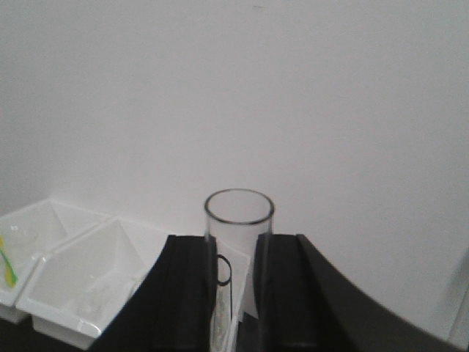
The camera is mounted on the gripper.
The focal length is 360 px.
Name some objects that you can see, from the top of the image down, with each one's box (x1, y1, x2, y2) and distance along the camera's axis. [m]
1. white plastic bin: [0, 199, 107, 323], 0.696 m
2. white plastic bin: [18, 219, 167, 349], 0.616 m

